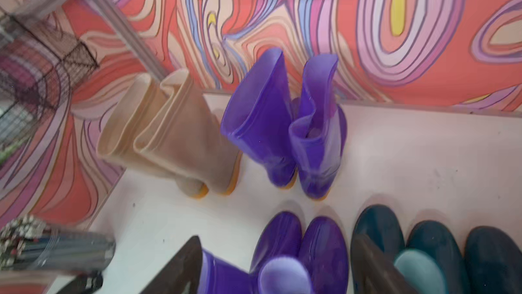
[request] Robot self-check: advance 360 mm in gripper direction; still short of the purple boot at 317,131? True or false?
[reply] False.
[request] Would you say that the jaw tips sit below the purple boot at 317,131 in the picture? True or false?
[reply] True.
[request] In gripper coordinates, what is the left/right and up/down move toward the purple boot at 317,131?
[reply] Right 4.7 cm; down 4.8 cm.
